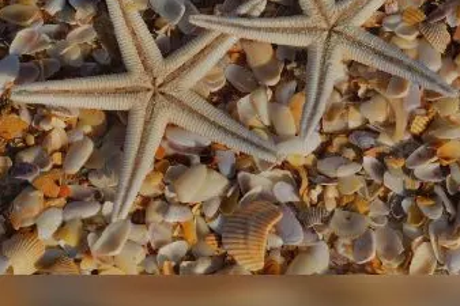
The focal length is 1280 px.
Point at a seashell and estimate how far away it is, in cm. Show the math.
Position in the image: (249, 233)
Edge pixels: (238, 264), (260, 199)
Size in the image = √((260 - 238)² + (264 - 199)²) = 69 px
Actual size ≈ 3.0 cm
Distance from the camera = focal length · actual size / size in the image = 1280 · 3.0 / 69 = 55.7 cm
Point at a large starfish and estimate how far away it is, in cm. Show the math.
Position in the image: (150, 91)
Edge pixels: (33, 83), (275, 159)
Size in the image = √((275 - 33)² + (159 - 83)²) = 254 px
Actual size ≈ 10.8 cm
Distance from the camera = focal length · actual size / size in the image = 1280 · 10.8 / 254 = 54.4 cm
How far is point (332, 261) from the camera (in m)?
0.557
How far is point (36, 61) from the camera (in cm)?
56.5
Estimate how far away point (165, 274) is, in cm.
55.8
